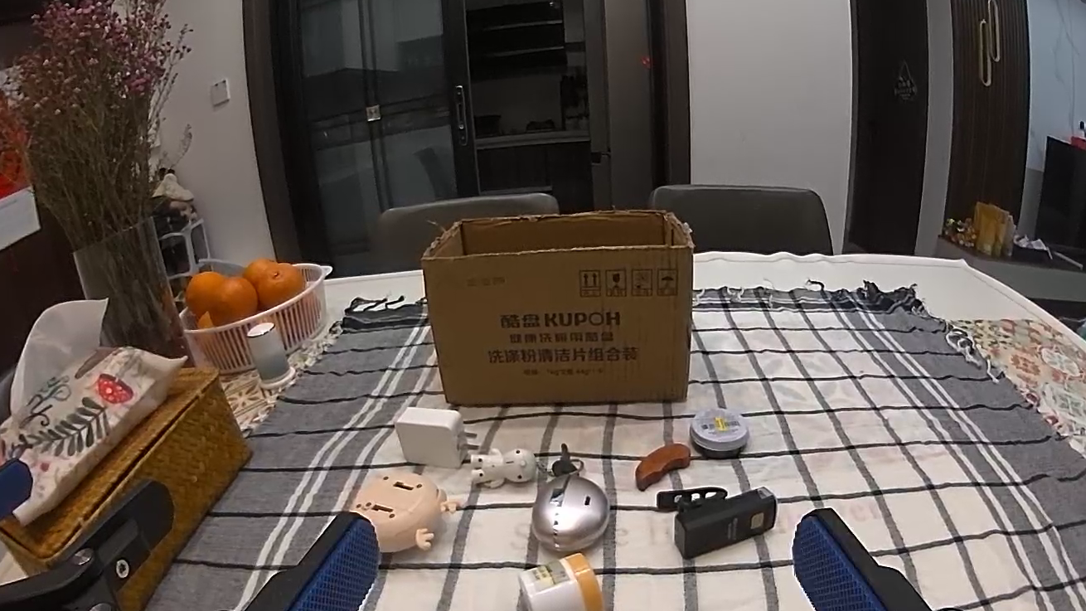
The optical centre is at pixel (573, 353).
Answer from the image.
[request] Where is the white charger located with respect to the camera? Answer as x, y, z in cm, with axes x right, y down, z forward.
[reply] [-12.6, 5.4, 40.0]
